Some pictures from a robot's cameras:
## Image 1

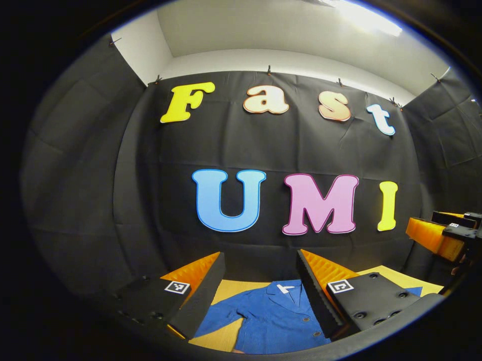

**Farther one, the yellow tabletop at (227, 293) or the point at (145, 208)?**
point at (145, 208)

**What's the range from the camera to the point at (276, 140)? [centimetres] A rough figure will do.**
69

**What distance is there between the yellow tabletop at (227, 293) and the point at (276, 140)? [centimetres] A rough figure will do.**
82

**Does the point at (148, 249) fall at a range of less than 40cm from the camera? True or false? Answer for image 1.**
false

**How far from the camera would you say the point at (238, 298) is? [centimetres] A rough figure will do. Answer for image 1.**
50

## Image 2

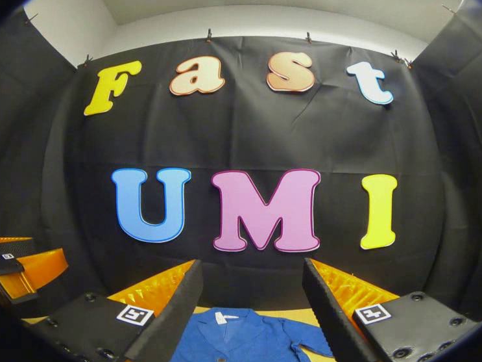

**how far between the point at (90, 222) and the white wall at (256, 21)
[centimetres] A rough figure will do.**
139

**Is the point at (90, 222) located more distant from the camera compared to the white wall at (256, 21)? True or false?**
false

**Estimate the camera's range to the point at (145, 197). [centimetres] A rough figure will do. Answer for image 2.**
70

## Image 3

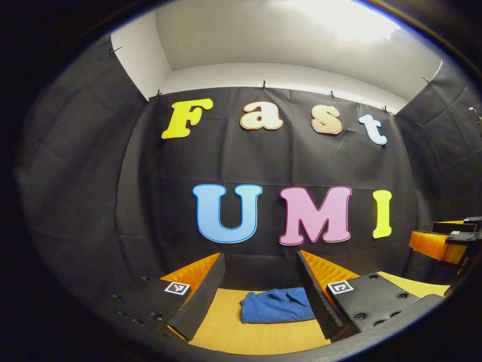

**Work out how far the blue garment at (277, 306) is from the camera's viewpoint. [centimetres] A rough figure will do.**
47

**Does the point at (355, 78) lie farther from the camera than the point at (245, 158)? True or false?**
true

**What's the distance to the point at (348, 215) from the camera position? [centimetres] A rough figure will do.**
62

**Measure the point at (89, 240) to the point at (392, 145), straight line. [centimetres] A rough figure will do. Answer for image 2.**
132

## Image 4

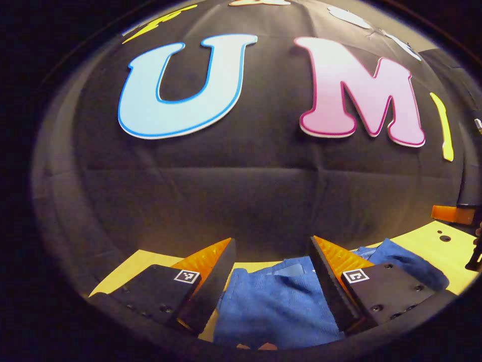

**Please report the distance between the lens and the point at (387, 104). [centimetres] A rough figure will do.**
20

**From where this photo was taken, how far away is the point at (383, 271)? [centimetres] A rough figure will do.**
5

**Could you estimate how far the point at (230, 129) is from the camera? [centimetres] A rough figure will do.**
27

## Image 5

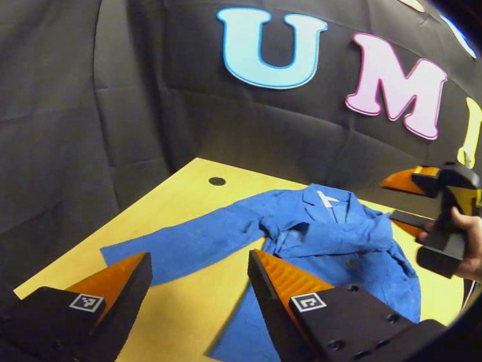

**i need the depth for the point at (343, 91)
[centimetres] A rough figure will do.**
53

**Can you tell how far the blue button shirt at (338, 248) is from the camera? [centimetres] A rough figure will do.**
43

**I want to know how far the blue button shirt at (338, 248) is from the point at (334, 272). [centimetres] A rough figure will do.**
7

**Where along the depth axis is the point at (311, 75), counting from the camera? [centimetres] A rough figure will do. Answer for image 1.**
77

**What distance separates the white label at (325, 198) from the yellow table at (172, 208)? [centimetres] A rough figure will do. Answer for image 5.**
48

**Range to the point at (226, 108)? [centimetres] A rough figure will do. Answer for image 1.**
73

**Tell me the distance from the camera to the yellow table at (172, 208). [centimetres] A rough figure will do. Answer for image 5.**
51

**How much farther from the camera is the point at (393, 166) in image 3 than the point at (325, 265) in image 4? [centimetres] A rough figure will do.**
53

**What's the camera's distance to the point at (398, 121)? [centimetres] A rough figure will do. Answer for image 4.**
20

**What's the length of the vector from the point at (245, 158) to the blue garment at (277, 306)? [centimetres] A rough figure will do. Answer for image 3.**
79

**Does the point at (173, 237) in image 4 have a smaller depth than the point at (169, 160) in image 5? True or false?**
true

